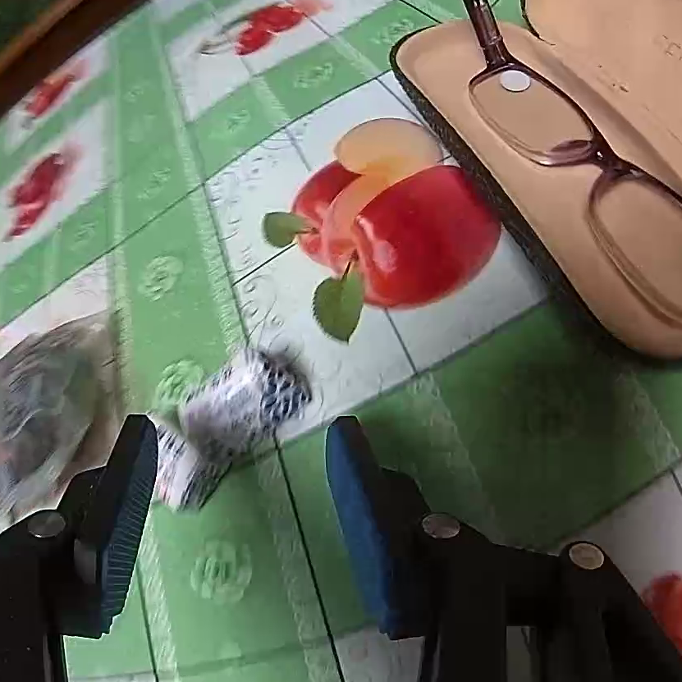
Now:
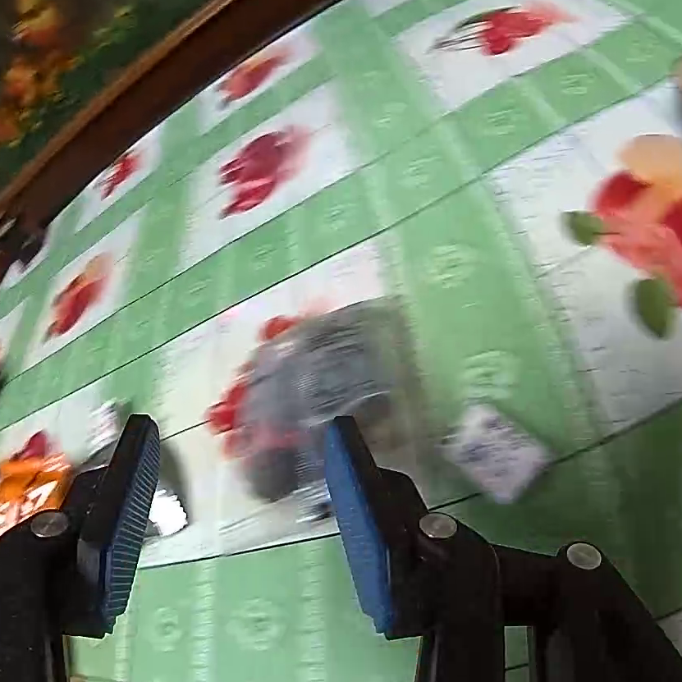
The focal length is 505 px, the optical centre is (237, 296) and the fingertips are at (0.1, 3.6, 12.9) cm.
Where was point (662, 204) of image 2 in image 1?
[371, 194]
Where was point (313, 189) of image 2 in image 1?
[72, 209]
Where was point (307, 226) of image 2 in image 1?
[60, 247]
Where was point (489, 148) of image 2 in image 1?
[215, 154]
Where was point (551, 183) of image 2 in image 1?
[262, 184]
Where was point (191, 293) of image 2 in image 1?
out of view
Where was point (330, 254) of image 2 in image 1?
[73, 272]
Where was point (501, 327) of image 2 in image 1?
[192, 337]
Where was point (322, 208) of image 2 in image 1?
[75, 228]
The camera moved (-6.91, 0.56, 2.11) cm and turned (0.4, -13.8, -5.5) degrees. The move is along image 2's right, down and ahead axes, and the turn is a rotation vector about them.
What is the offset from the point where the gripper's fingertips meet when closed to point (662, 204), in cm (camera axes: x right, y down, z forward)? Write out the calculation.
Match in image 1: (371, 194)
Lens distortion: too large to triangulate
Depth by eye ≈ 13.8 cm
Right of the camera ≈ 16.1 cm
Down from the camera ≈ -3.5 cm
Offset = (right, down, depth) − fingertips = (16.1, -3.5, 13.8) − (0.1, 3.6, 12.9) = (16.0, -7.1, 0.9) cm
Would the fingertips close on that exact spot? no
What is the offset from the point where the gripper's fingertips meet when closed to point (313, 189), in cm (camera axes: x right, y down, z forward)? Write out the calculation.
Match in image 1: (72, 209)
Lens distortion: too large to triangulate
Depth by eye ≈ 29.6 cm
Right of the camera ≈ 4.6 cm
Down from the camera ≈ -6.4 cm
Offset = (right, down, depth) − fingertips = (4.6, -6.4, 29.6) − (0.1, 3.6, 12.9) = (4.5, -10.0, 16.7) cm
Would the fingertips close on that exact spot? no
